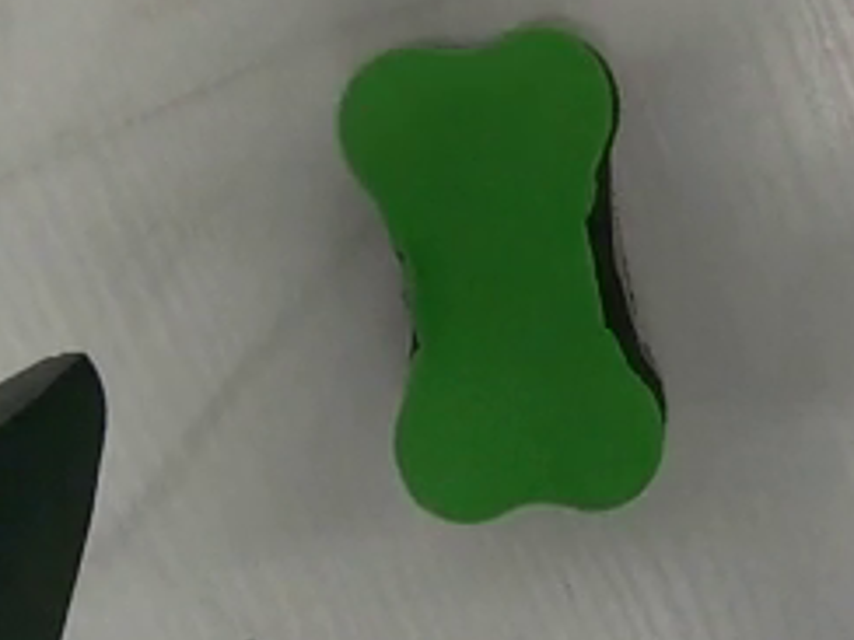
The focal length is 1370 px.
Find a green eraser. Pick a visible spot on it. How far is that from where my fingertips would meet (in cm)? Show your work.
Where the fingertips would meet: at (491, 397), depth ≈ 14.9 cm
Green eraser: at (474, 145), depth ≈ 20.2 cm
Forward = object depth − fingertip depth = 20.2 − 14.9 = 5.3 cm
Right of the fingertips ≈ -0.3 cm
Down from the fingertips ≈ -3.1 cm
Total distance = √(forward² + right² + down²) = √(5.3² + (-0.3)² + (-3.1)²) = 6.1 cm
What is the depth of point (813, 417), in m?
0.213
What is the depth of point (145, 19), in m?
0.223
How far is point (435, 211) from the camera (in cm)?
20.4
